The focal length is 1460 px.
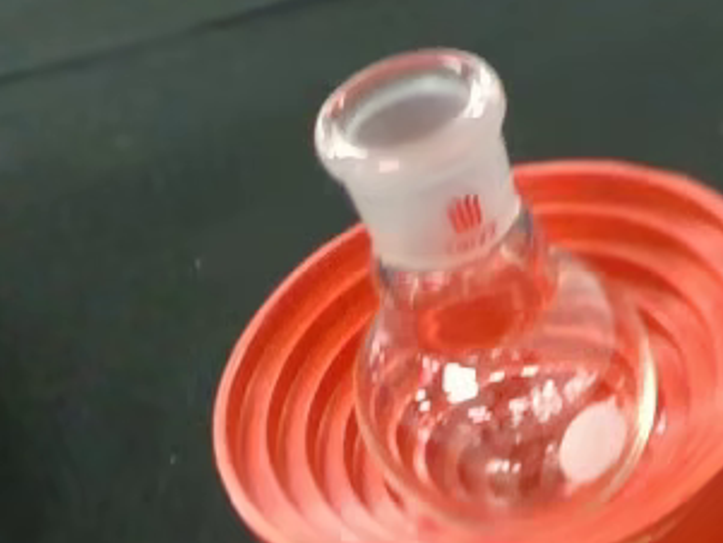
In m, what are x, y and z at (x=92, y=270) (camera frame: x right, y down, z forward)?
(-0.065, 0.000, 0.369)

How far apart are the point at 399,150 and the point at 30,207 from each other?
21.9 centimetres

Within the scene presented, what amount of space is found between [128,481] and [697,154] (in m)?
0.144

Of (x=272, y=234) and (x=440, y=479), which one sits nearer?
(x=440, y=479)

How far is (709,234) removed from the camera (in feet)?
0.784

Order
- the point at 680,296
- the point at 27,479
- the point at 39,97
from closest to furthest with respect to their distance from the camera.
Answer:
the point at 680,296 < the point at 27,479 < the point at 39,97

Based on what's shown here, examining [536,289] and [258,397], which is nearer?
[536,289]

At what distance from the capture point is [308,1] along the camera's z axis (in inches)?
17.24

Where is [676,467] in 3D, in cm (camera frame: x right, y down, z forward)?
(4.5, 2.8, 20.6)

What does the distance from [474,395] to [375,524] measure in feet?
0.088

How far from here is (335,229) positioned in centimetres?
35.2

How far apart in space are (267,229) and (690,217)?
140 millimetres

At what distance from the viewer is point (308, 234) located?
1.159 feet

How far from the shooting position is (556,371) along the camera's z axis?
0.219 meters

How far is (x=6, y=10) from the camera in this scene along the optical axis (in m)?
0.493

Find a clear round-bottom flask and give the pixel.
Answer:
(491, 373)

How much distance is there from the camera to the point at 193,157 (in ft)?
1.292

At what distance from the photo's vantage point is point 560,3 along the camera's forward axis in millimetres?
395
